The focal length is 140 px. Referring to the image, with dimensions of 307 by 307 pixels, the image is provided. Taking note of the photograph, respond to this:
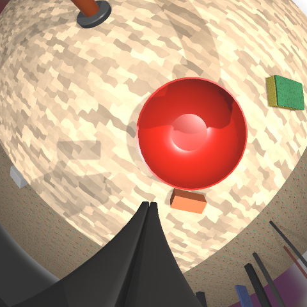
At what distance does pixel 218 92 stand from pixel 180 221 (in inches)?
11.43

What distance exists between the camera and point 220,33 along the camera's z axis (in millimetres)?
212

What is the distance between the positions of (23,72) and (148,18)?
0.40 m

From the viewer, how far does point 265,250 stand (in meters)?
1.39

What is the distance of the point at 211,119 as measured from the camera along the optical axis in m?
0.25

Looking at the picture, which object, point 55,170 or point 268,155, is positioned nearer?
point 268,155

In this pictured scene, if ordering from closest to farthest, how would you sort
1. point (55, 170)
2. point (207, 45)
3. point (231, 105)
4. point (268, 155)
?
point (231, 105), point (207, 45), point (268, 155), point (55, 170)

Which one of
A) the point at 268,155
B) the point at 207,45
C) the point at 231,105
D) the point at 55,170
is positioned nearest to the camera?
the point at 231,105

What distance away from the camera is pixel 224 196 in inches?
11.52

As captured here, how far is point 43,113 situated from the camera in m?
0.29

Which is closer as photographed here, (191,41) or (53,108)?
(191,41)

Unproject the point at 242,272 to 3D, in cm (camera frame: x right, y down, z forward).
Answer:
(151.1, 207.6, 153.1)

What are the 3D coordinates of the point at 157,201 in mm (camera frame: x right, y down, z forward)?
(9, 107, 308)

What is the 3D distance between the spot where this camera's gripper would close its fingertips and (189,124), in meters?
0.20

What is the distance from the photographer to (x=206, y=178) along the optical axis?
0.24 metres

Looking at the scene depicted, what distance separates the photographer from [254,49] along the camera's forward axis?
210mm

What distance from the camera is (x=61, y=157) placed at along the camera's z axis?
12.03 inches

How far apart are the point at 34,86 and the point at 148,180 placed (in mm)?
405

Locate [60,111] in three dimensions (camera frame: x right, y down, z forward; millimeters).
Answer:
(-219, -99, 281)

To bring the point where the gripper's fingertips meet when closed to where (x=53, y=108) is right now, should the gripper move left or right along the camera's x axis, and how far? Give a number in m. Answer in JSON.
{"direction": "left", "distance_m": 0.244}

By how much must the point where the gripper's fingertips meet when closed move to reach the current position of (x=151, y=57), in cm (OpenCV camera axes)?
(-0.4, -22.6, 14.9)

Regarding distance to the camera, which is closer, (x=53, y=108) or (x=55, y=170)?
(x=53, y=108)

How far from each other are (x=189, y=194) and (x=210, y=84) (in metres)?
0.21

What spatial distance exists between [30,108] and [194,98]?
42.5 centimetres

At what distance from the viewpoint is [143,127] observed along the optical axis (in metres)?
0.23

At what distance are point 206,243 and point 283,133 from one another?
360mm
